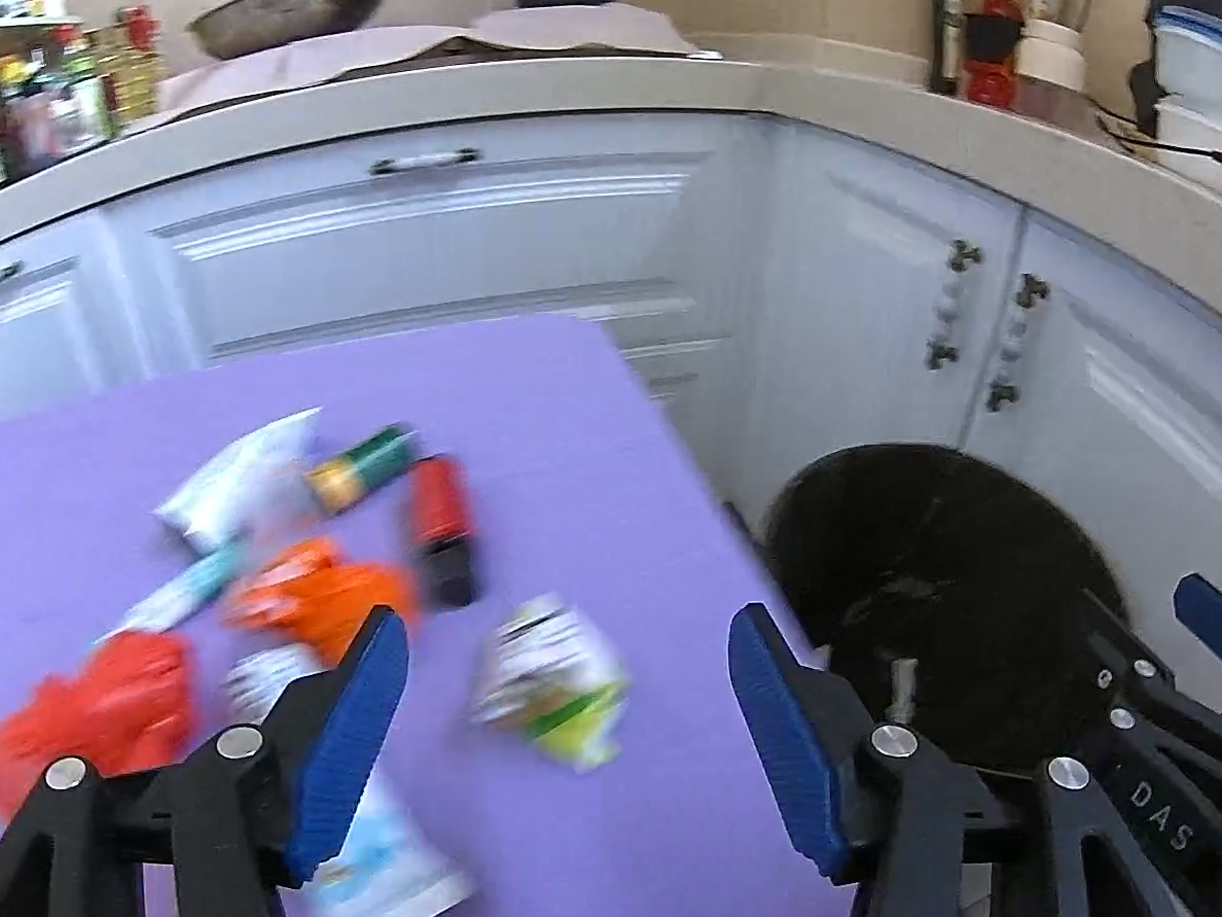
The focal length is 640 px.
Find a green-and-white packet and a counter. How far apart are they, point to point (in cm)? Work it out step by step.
Green-and-white packet: at (553, 684), depth ≈ 18.2 cm
Counter: at (464, 94), depth ≈ 57.1 cm
Offset across the image ≈ 45.6 cm
Depth offset = 57.1 - 18.2 = 38.9 cm
Total distance = √(offset across the image² + depth offset²) = √(45.6² + 38.9²) = 59.9 cm
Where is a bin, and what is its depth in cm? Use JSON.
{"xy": [927, 503], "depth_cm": 43.2}
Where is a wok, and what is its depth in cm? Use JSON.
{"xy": [289, 4], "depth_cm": 60.0}
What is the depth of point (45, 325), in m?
0.576
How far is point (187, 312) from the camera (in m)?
0.648
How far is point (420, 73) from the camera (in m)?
0.547
